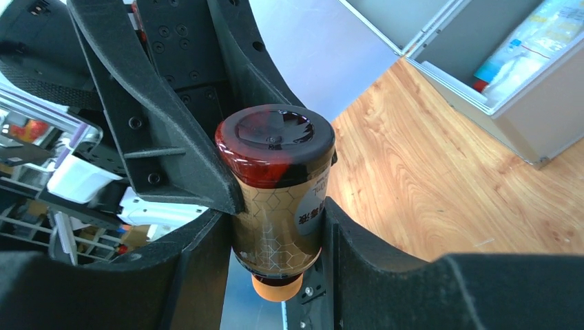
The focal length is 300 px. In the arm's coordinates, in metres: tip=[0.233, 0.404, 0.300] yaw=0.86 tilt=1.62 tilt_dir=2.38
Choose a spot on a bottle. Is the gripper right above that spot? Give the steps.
Bottle: pixel (274, 137)
Spot straight below the gripper: (277, 202)
Offset right in the image ≈ 0.038 m
Offset up in the image ≈ -0.010 m (measured parallel to the ground, though from here the point appears above the landing spot)
Image right, in the arm's axes = (cos(yaw), sin(yaw)) = (cos(0.86), sin(0.86)) = (0.652, 0.758)
Image up, in the arm's axes = (-sin(yaw), cos(yaw)) = (-0.758, 0.652)
Move = offset right × image right + offset up × image up = 0.038 × (0.652, 0.758) + (-0.010) × (-0.758, 0.652) = (0.032, 0.022) m
New position = tip + move = (0.233, 0.404) + (0.032, 0.022) = (0.265, 0.426) m
Length of the move = √(0.032² + 0.022²) = 0.039 m
Lined up (within 0.02 m)? 0.039 ≥ 0.02, so no
